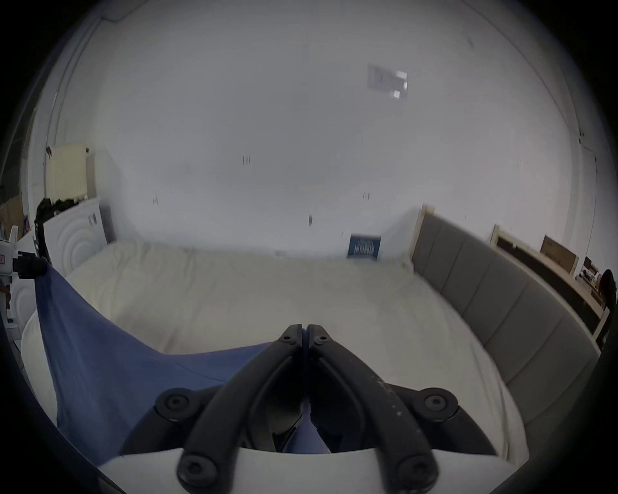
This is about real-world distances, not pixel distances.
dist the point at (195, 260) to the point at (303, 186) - 0.633 m
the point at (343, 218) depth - 0.903 m
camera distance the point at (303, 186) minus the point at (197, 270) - 0.147 m
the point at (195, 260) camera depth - 0.777 m
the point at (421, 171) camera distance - 0.797 m
